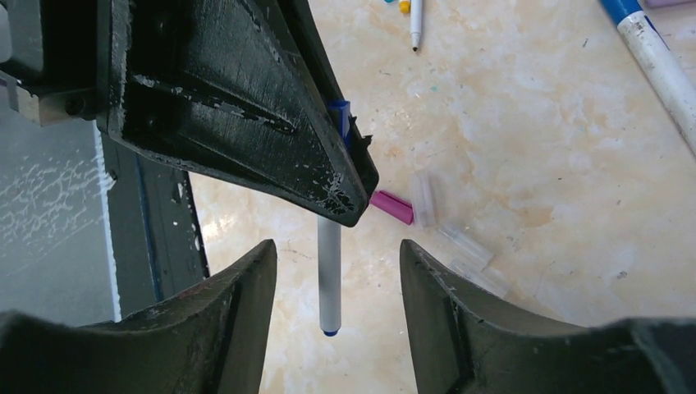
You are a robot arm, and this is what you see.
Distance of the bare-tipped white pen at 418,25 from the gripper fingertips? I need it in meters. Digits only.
0.227
